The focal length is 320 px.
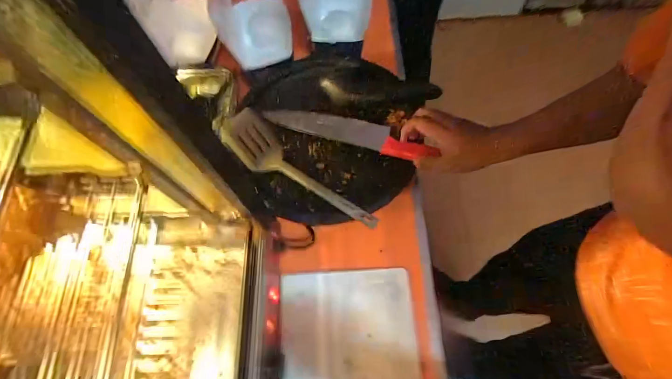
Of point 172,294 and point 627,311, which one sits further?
point 172,294

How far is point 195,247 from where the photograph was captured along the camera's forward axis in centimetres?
45.2

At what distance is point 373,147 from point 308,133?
129 mm

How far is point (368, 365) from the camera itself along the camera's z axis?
1.585 ft

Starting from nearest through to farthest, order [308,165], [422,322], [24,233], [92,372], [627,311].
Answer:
[24,233] < [627,311] < [92,372] < [422,322] < [308,165]

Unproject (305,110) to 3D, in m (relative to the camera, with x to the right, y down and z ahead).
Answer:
(-0.059, -0.155, 0.639)

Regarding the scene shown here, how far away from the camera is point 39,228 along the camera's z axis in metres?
0.248

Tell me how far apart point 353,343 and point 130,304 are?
0.318m

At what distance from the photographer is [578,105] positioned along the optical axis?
0.433m

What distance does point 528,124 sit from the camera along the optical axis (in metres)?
0.462

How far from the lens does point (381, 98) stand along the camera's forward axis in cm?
62.4

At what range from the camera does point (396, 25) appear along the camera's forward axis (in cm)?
61.8

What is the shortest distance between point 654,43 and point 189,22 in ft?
2.702

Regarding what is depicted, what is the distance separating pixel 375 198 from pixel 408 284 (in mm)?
152

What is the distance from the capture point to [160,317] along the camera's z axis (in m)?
0.422

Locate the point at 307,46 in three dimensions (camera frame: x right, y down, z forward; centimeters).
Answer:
(-7.1, -35.2, 80.2)

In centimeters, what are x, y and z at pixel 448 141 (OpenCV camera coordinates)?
(16.8, -7.2, 48.8)

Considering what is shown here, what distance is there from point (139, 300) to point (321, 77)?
1.558ft

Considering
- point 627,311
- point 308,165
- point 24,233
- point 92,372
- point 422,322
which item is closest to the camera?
point 24,233

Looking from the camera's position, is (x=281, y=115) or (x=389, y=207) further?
(x=281, y=115)

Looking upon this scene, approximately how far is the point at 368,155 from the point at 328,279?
223mm

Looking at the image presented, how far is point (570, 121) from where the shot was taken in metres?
0.440

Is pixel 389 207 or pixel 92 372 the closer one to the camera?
pixel 92 372
